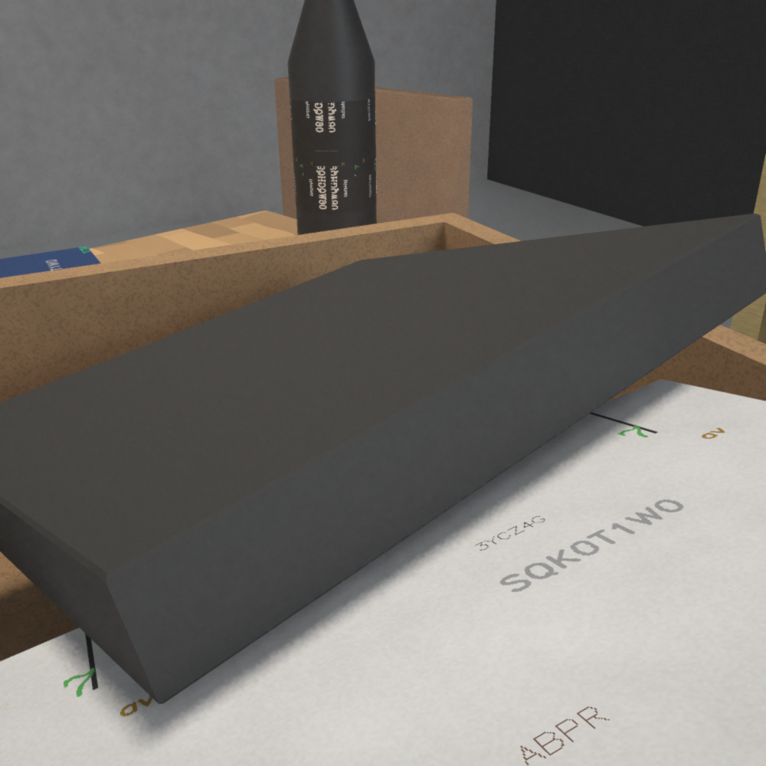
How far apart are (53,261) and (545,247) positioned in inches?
12.15

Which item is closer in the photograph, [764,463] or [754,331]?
[764,463]

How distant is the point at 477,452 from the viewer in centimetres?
14.8

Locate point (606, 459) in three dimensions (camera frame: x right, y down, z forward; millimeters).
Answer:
(43, 15, 153)

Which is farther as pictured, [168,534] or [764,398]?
[764,398]

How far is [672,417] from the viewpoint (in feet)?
0.54

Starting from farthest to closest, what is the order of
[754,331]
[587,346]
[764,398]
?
[754,331], [764,398], [587,346]

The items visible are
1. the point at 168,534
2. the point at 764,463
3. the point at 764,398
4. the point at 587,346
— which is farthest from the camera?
the point at 764,398

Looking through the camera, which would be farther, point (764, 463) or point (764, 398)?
point (764, 398)

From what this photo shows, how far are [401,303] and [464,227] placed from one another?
18.0cm

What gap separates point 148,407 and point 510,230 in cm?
361.8

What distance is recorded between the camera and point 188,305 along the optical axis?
36.0cm

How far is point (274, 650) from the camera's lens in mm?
119

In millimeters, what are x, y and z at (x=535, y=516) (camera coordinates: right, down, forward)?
(27, 23, 138)

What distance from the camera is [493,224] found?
148.70 inches

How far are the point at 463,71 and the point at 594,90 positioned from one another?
83.1 centimetres

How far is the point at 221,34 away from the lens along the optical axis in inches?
141.78

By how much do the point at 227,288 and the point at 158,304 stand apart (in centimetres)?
3.2

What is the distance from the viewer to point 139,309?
35.0cm

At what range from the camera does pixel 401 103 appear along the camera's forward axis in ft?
5.31

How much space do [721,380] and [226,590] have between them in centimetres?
20.5

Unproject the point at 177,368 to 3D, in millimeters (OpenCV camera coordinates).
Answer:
(-60, -4, 230)

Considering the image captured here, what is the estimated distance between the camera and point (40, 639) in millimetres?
245
